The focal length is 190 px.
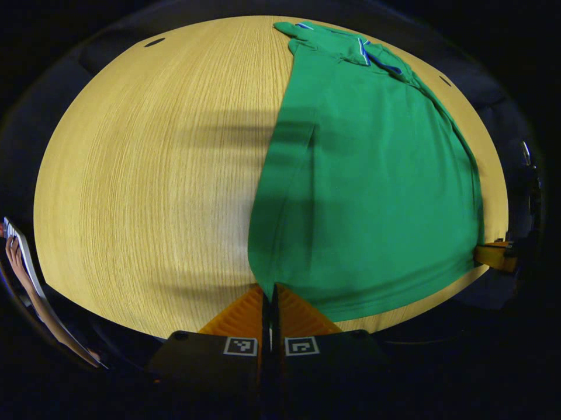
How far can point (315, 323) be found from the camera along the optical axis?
90 mm

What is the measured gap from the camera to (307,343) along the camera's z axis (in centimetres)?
6.4

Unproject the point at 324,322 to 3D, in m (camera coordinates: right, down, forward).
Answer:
(0.027, 0.076, 0.091)

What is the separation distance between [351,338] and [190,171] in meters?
0.18

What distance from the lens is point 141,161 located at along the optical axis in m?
0.14

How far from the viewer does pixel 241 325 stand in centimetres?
8.7

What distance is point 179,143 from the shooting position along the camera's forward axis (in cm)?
14.6

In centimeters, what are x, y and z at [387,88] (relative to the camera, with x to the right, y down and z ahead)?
(14.6, -18.7, 17.0)

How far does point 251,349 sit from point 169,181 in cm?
15.8

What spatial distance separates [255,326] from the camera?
0.09m

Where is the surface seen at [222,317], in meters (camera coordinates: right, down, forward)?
(-0.035, 0.075, 0.093)

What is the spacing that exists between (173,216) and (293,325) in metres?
0.14

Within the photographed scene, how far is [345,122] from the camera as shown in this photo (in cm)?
16.2

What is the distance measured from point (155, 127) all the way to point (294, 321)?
0.23m

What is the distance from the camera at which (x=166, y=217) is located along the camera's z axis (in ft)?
0.47

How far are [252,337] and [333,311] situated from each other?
0.371 feet

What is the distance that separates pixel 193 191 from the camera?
0.15 meters
